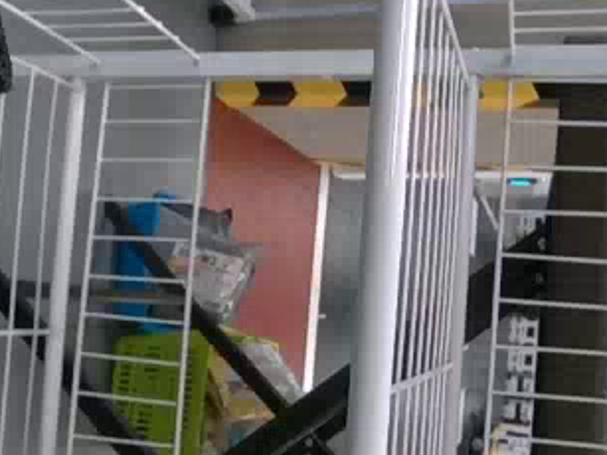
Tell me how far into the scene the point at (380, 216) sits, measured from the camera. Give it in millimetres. It's 221 millimetres away.
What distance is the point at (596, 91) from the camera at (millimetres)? Its depth is about 456 millimetres.
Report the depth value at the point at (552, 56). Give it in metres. That's 0.455 metres.
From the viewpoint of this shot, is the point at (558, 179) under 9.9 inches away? no
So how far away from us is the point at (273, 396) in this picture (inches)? It's 41.8 inches away.
